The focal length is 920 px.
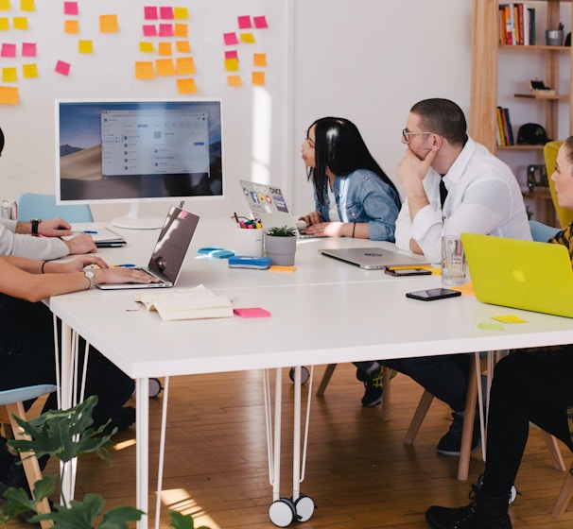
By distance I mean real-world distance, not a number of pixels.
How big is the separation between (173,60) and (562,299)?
352cm

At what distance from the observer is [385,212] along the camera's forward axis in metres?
3.43

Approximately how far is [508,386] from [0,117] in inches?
138

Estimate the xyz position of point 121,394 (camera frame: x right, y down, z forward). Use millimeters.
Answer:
(-449, 354, 2504)

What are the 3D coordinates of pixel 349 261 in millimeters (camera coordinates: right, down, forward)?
(187, -10, 2730)

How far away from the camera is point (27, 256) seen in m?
2.68

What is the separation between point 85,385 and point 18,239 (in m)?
0.50

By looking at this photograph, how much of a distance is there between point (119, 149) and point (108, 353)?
6.64 feet

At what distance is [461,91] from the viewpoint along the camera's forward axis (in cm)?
571

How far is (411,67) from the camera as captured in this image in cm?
555

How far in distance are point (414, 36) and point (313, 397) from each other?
8.99 feet

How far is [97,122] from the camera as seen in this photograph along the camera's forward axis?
11.7ft

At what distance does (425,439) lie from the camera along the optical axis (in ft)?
10.3

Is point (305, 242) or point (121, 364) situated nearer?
point (121, 364)

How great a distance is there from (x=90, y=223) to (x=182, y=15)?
1.67 meters

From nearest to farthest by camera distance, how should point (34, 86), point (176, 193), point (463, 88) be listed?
point (176, 193)
point (34, 86)
point (463, 88)

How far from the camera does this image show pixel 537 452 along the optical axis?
3021 mm

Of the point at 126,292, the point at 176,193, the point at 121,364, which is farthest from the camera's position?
the point at 176,193

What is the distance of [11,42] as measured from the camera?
15.7 ft

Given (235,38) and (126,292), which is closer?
(126,292)

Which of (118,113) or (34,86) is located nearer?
(118,113)

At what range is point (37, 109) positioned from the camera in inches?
191

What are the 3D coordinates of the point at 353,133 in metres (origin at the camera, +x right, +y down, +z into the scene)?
(0.27, -0.52, 3.66)
